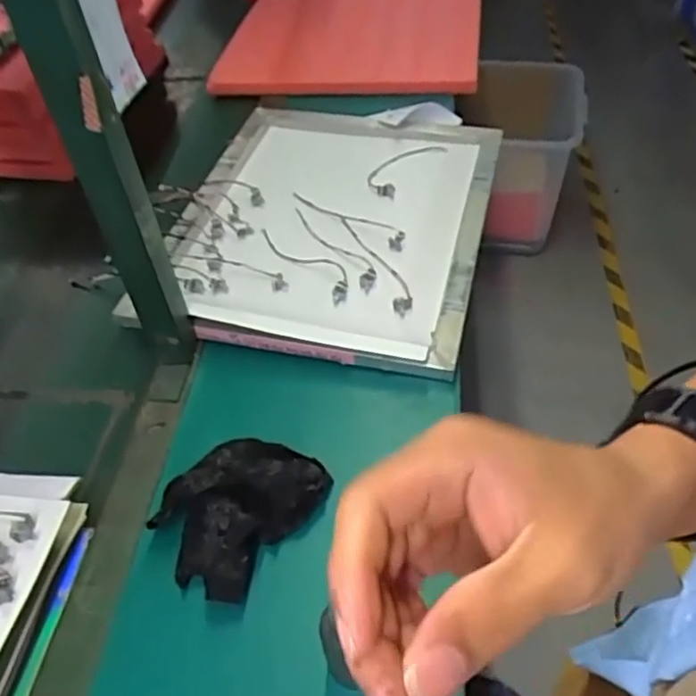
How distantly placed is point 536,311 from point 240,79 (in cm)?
109.2

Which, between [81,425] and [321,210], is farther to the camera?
[321,210]

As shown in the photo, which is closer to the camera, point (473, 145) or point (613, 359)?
point (473, 145)

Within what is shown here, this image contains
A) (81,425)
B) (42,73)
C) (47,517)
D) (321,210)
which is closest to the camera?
(42,73)

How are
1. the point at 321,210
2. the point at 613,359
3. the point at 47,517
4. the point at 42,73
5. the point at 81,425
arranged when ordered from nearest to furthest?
the point at 42,73 < the point at 47,517 < the point at 81,425 < the point at 321,210 < the point at 613,359

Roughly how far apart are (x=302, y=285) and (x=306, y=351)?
113 mm

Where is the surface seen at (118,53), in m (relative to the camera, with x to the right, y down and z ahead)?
(-0.221, -0.284, 0.644)

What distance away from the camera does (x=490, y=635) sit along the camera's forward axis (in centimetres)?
17.9

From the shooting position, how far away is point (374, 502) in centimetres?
19.2

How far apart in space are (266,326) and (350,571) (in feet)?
1.942

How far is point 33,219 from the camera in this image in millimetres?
1129

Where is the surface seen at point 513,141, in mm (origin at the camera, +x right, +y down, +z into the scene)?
(390, -487, 1575)

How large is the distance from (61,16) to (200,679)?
534 millimetres

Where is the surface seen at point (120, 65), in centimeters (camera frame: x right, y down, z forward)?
(-22.2, -27.6, 65.2)

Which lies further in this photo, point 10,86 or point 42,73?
point 10,86

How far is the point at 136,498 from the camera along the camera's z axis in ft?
2.161

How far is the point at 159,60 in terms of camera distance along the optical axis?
140.9 cm

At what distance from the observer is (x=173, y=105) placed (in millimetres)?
1408

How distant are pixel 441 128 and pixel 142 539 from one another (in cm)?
75.9

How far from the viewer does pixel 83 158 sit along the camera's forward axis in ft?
1.911

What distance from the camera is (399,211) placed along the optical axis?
0.939 meters

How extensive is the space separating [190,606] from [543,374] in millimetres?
1445

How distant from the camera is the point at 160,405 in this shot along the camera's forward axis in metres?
0.739
